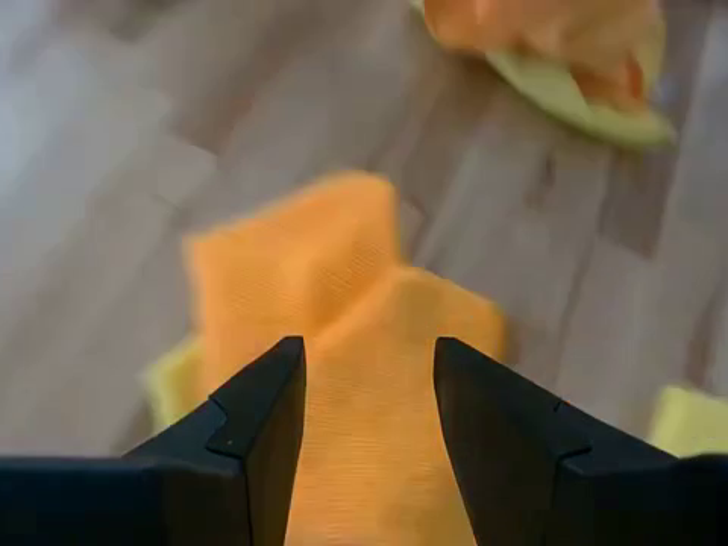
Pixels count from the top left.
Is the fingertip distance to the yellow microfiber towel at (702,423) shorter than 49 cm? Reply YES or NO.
YES
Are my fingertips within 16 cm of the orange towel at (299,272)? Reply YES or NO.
YES
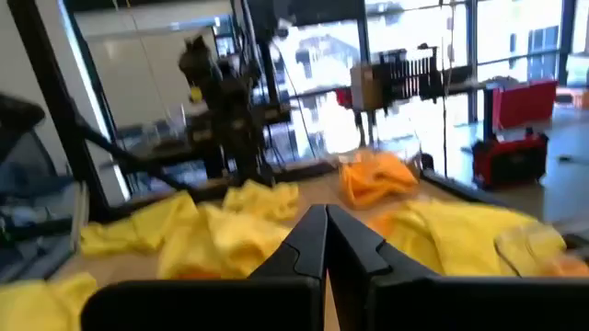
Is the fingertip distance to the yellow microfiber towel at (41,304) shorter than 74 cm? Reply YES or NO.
YES
